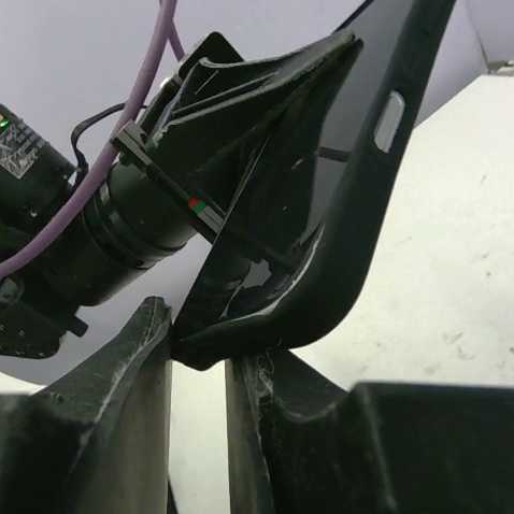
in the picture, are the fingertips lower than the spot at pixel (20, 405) no
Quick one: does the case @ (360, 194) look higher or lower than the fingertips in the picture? higher
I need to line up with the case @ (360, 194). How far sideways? right: 35 mm
